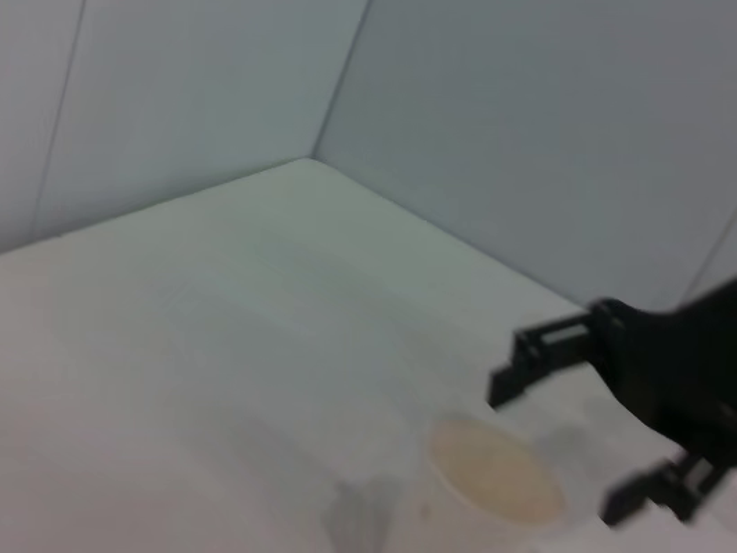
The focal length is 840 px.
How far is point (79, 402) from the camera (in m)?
0.46
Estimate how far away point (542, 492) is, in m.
0.40
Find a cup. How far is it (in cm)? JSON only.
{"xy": [482, 496], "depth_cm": 40.8}
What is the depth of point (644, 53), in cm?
71.7
